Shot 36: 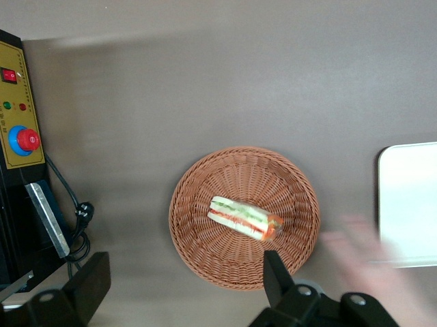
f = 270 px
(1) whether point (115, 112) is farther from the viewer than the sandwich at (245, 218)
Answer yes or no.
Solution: Yes.
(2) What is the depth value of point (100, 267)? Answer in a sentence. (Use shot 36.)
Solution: In camera coordinates, point (100, 267) has a depth of 13.3 cm.
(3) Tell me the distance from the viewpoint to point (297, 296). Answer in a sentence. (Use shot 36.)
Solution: The camera depth at point (297, 296) is 10.2 cm.
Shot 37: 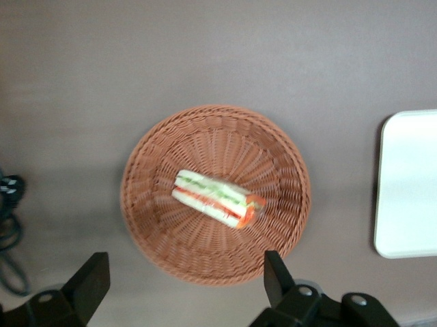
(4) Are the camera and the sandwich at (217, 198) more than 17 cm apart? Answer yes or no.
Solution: Yes.
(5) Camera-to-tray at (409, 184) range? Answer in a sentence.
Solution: The distance from the camera to the tray at (409, 184) is 46.7 cm.
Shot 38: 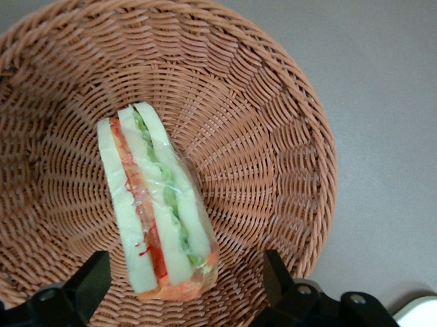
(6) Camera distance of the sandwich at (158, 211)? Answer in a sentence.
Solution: The camera is separated from the sandwich at (158, 211) by 16.3 cm.
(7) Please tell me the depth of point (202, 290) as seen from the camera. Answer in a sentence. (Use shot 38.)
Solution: The distance from the camera to point (202, 290) is 18.3 cm.
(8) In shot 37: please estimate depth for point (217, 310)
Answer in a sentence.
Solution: The camera sees point (217, 310) at a depth of 51.5 cm.
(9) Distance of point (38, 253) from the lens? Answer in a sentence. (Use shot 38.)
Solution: Point (38, 253) is at a depth of 23.4 cm.
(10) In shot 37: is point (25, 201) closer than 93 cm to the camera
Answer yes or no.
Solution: Yes.
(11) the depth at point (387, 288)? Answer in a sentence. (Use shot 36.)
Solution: Point (387, 288) is at a depth of 58.2 cm.
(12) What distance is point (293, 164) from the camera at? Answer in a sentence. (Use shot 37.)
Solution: Point (293, 164) lies at roughly 40.4 cm from the camera.
